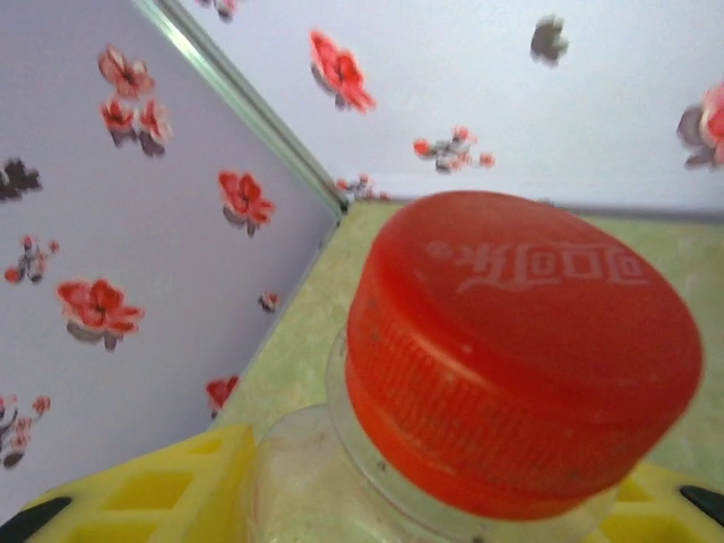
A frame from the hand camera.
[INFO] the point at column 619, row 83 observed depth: 0.384 metres
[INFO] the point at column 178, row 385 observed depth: 0.706 metres
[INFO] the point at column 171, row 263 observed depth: 0.671 metres
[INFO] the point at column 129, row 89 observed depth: 0.596 metres
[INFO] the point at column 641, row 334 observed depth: 0.057 metres
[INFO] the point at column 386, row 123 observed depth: 0.598 metres
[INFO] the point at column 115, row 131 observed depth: 0.593 metres
